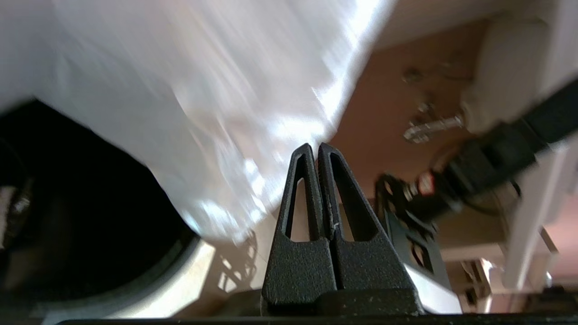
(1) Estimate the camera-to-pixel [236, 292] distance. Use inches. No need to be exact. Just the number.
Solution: 28
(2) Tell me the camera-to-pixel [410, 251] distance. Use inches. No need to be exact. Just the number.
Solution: 20
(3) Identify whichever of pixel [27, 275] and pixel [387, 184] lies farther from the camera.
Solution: pixel [387, 184]
